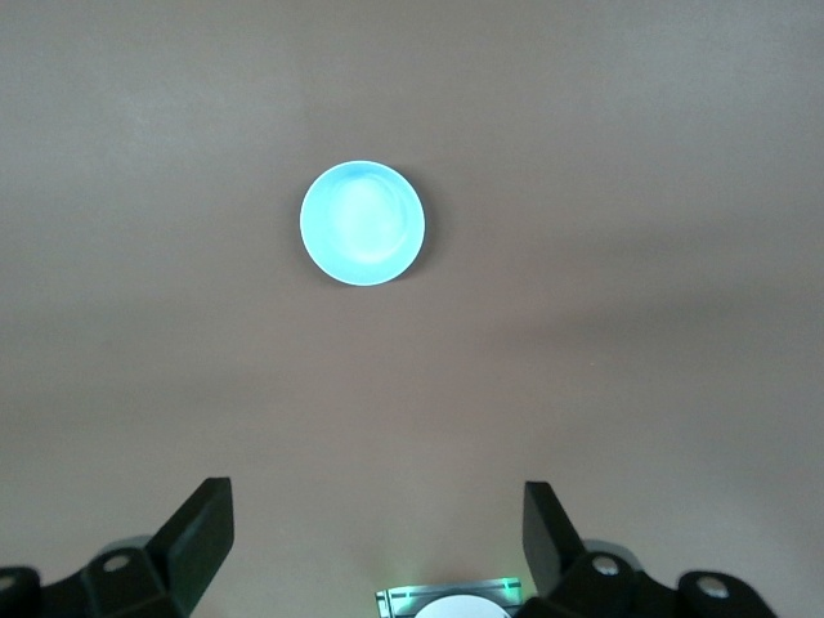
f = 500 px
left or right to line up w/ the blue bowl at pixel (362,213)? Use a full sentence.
Compared with the jaws, the blue bowl at pixel (362,213) is off to the left.
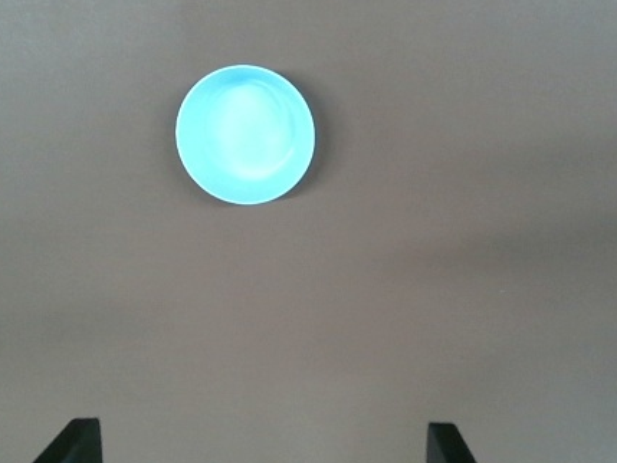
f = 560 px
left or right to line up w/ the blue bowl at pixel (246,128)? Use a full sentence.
Compared with the jaws, the blue bowl at pixel (246,128) is off to the left.
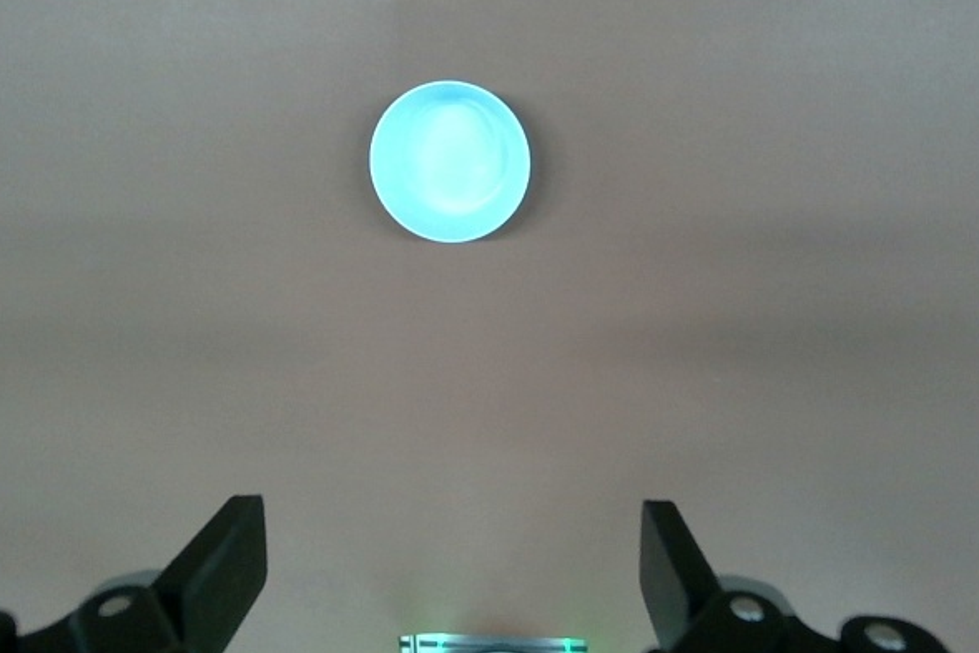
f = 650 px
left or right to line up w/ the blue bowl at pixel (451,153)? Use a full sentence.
Compared with the jaws, the blue bowl at pixel (451,153) is off to the left.
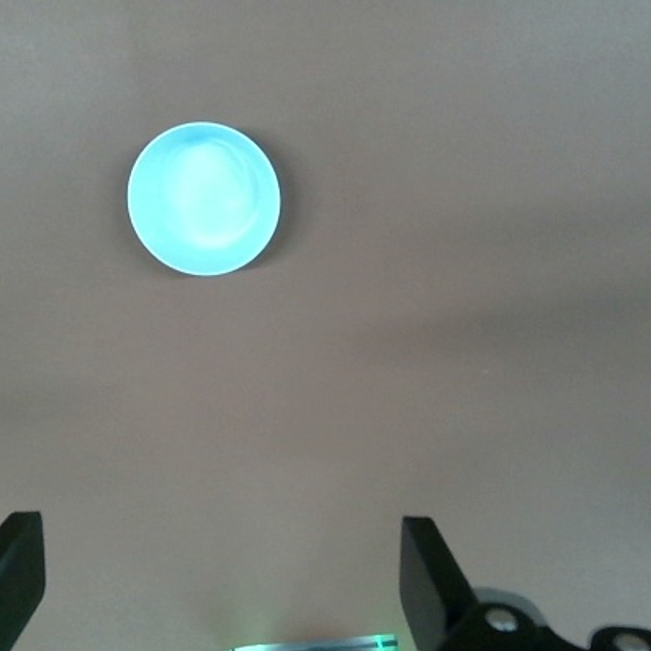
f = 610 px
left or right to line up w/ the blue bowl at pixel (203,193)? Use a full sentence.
Compared with the jaws, the blue bowl at pixel (203,193) is off to the left.
